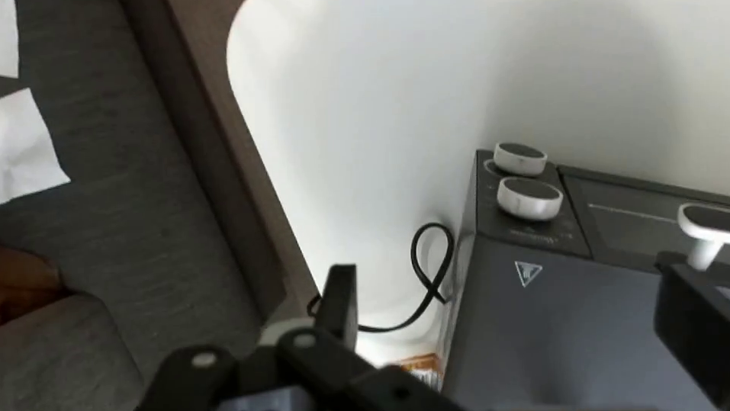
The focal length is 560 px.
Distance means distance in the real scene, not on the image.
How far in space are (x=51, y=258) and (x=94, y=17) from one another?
414mm

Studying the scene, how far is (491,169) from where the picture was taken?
440mm

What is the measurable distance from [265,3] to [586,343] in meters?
0.40

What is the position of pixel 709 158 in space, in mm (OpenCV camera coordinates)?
(310, -43, 485)

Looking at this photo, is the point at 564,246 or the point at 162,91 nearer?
the point at 564,246

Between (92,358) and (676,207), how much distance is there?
0.92m

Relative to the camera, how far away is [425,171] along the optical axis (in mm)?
533

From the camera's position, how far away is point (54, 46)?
89.6 centimetres

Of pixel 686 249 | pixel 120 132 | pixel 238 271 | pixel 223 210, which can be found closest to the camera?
pixel 686 249

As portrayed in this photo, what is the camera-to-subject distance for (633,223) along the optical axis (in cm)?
39.7

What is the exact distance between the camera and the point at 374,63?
1.694 ft

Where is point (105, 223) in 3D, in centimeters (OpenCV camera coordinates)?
(-42.9, 3.0, 96.4)

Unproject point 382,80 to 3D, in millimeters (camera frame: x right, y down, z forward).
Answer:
(17, -115, 519)

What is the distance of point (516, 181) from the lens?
14.80 inches

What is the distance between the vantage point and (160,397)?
0.325 ft

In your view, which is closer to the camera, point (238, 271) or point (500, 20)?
point (500, 20)

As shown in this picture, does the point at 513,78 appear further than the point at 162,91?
No

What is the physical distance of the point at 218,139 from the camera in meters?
1.28

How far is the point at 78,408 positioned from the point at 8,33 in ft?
1.93

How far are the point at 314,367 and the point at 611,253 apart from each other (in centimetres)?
28.0

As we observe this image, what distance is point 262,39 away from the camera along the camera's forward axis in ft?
1.74

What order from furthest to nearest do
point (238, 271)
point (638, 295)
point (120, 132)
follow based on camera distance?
1. point (238, 271)
2. point (120, 132)
3. point (638, 295)

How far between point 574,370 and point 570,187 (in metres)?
0.15
